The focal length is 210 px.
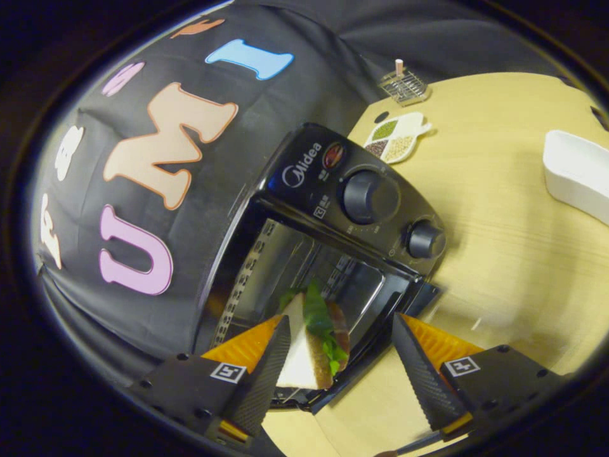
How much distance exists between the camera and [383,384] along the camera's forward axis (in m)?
0.145

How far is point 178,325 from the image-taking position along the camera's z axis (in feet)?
1.791

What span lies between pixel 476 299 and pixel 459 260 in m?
0.048

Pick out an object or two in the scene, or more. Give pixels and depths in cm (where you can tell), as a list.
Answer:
- oven door (374,330): 16.2 cm
- white box (590,184)
- pale wooden table (501,254): 12.0 cm
- sandwich (311,346): 12.2 cm
- little wire rack (405,86)
- small divided dish (396,136): 33.1 cm

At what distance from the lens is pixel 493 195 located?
145 mm

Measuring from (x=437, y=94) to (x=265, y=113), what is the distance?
17.80 inches

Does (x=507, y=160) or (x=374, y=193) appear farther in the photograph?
(x=507, y=160)

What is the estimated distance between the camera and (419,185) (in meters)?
0.243

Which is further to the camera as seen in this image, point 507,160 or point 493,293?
point 507,160

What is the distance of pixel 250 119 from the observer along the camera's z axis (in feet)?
1.637

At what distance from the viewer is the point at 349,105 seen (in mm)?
581

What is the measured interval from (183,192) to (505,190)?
2.122 ft

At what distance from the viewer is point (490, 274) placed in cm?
12.2

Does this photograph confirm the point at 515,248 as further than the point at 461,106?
No

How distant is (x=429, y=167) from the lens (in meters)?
0.240

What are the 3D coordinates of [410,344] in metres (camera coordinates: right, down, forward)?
(0.055, 0.074, 0.087)

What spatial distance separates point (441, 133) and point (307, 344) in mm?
363

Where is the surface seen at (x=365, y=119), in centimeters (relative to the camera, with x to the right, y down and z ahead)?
(17.1, -38.9, 54.0)
